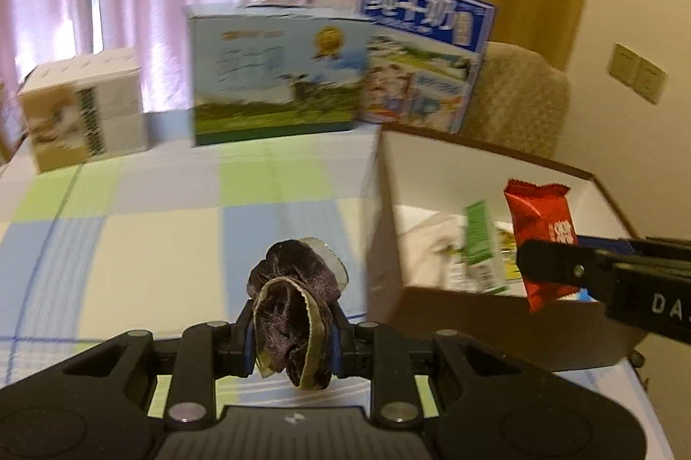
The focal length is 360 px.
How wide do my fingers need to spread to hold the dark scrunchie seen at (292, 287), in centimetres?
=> 2.9
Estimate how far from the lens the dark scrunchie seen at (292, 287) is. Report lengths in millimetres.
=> 130
